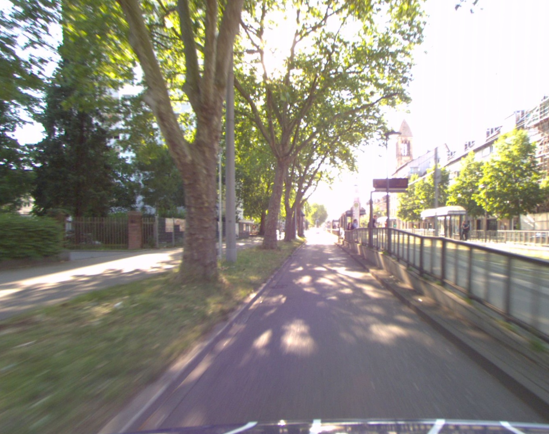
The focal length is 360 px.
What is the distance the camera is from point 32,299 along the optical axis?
8.07 meters

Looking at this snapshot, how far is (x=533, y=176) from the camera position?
1513 inches

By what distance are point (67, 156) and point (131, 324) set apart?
20717 mm

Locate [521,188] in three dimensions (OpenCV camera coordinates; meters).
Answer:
(28.37, -3.18, 38.59)

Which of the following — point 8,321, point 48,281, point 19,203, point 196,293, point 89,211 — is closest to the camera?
point 8,321

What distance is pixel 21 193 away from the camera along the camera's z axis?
19907 millimetres

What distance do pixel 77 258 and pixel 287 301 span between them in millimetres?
12078

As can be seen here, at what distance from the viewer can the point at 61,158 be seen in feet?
77.3

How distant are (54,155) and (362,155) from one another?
34848 millimetres

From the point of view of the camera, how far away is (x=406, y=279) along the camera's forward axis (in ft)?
28.5

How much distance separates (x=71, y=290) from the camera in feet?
30.1

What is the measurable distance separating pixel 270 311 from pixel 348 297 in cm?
222

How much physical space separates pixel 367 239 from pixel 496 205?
31524mm

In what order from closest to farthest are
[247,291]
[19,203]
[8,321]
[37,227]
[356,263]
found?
[8,321] < [247,291] < [37,227] < [356,263] < [19,203]

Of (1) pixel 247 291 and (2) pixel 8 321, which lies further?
(1) pixel 247 291

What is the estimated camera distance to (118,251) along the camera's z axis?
68.9 ft

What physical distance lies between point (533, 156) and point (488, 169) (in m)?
5.62

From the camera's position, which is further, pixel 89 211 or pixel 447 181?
pixel 447 181

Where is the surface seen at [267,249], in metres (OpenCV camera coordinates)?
(-0.22, 1.94, 21.14)

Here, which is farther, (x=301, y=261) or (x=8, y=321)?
(x=301, y=261)

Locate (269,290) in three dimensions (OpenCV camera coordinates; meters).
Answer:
(-0.06, 2.21, 10.83)

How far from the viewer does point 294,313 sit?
7.44 meters

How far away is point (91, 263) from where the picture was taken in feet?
49.0
